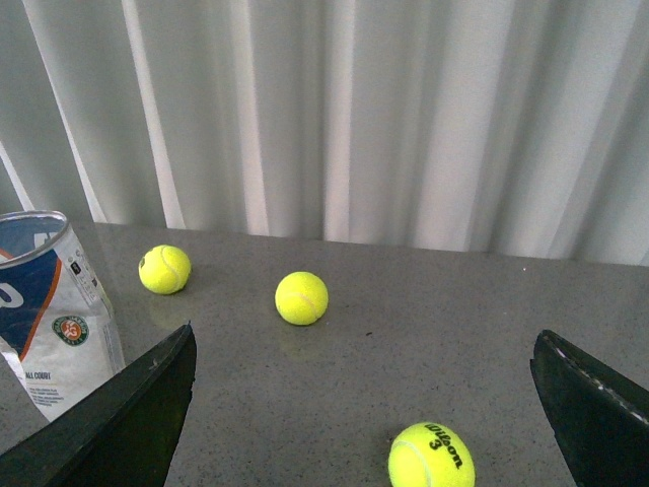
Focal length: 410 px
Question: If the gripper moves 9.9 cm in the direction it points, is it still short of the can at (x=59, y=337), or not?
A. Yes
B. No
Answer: A

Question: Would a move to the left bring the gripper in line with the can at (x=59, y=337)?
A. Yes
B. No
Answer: A

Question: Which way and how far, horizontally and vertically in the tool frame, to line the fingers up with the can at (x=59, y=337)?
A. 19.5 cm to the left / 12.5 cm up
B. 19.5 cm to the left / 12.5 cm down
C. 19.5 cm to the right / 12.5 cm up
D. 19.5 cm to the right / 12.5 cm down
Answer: B

